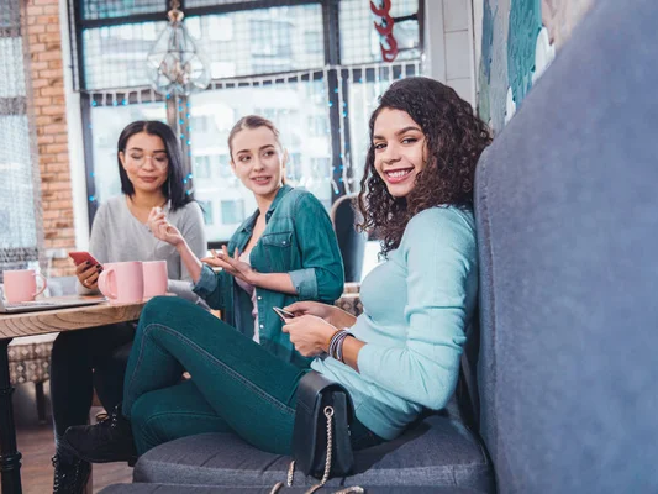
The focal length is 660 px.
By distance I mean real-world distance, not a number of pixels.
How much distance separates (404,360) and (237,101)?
519cm

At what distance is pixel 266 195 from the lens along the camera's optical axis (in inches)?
82.3

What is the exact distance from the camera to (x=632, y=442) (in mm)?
615

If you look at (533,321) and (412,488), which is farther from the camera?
(412,488)

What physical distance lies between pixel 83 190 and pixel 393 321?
5.39m

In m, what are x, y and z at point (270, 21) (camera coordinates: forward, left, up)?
(5.87, 0.52, 2.01)

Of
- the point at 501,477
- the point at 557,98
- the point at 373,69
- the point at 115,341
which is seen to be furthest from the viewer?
the point at 373,69

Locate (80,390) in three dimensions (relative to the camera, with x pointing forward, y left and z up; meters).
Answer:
(1.94, 0.74, -0.43)

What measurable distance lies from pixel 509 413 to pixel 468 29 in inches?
107

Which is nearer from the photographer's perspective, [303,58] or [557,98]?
[557,98]

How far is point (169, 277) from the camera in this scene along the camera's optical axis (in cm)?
229

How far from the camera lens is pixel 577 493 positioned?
0.66 meters

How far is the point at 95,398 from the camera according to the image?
3650mm

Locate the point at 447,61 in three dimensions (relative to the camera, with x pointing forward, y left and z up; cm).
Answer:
(328, -59, 92)

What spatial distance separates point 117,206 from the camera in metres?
2.42

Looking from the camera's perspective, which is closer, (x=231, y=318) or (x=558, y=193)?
(x=558, y=193)

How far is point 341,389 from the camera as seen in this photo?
952mm

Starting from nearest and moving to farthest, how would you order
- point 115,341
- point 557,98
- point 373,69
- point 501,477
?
point 557,98, point 501,477, point 115,341, point 373,69

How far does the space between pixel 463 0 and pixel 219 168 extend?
3.24 metres

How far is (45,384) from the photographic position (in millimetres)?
4011

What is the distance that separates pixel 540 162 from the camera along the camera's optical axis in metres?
0.68

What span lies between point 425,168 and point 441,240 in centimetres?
24

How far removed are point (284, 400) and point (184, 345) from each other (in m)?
0.26
